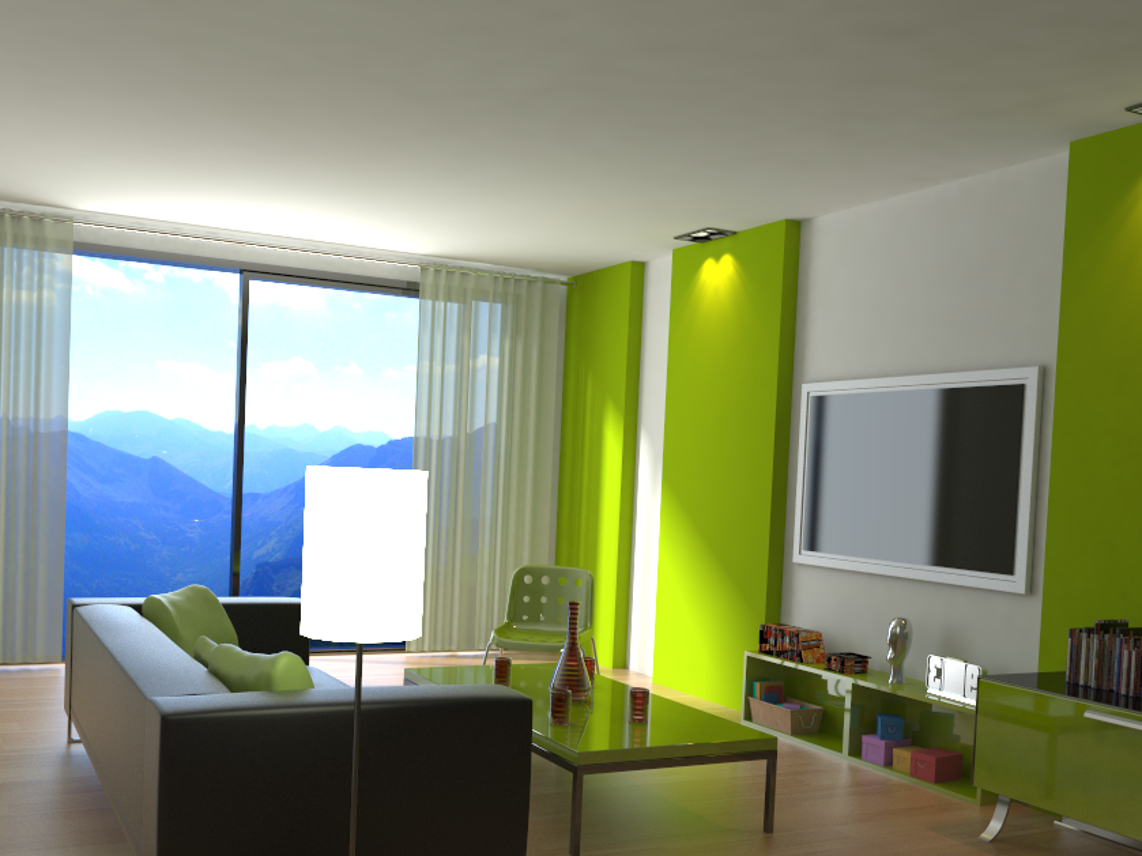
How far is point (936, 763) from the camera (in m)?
5.11
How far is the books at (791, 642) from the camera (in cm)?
607.5
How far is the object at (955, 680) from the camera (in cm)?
509.5
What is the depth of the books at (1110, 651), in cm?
429.6
